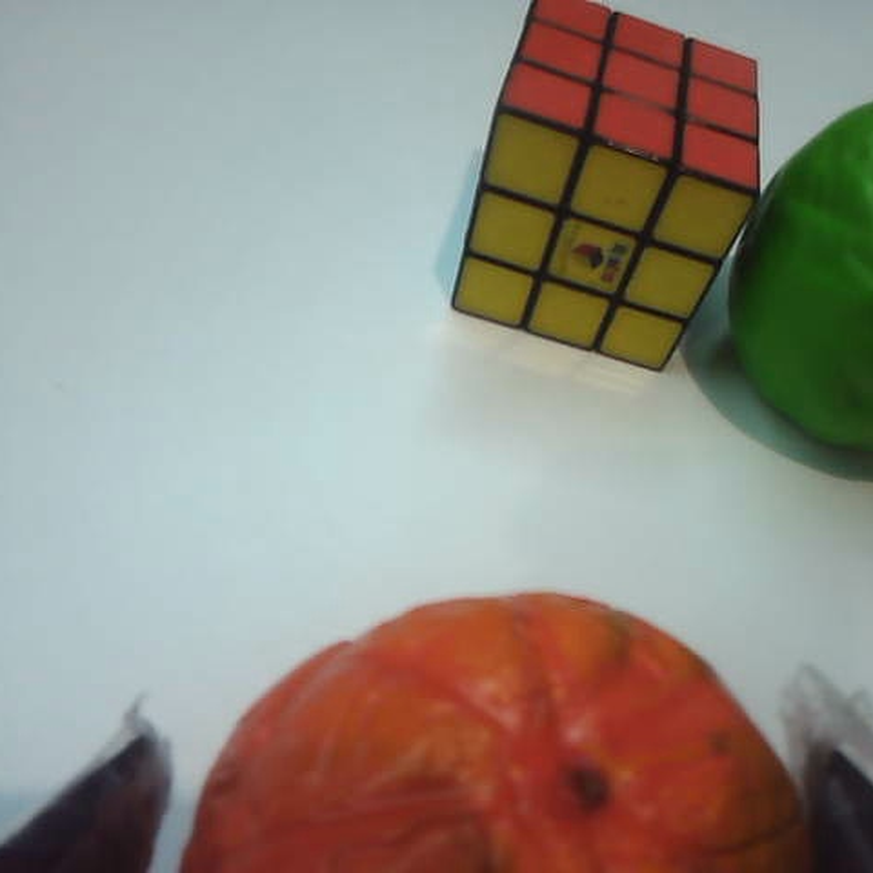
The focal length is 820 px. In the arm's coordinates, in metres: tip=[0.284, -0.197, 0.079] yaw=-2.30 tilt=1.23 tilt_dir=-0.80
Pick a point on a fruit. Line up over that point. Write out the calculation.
Fruit: pixel (508, 737)
Where the gripper would land: (476, 769)
Offset right in the picture ≈ 0.002 m
Offset up in the picture ≈ 0.001 m
Picture right, in the arm's axes = (cos(yaw), sin(yaw)) = (cos(-2.30), sin(-2.30)) = (-0.666, -0.746)
Picture up, in the arm's axes = (-sin(yaw), cos(yaw)) = (0.746, -0.666)
Move = offset right × picture right + offset up × picture up = 0.002 × (-0.666, -0.746) + 0.001 × (0.746, -0.666) = (-0.001, -0.002) m
Goal = tip + move = (0.284, -0.197) + (-0.001, -0.002) = (0.283, -0.199) m
Distance to move = √((-0.001)² + (-0.002)²) = 0.002 m
Lined up to begin with (within 0.02 m)? 0.002 < 0.02, so yes
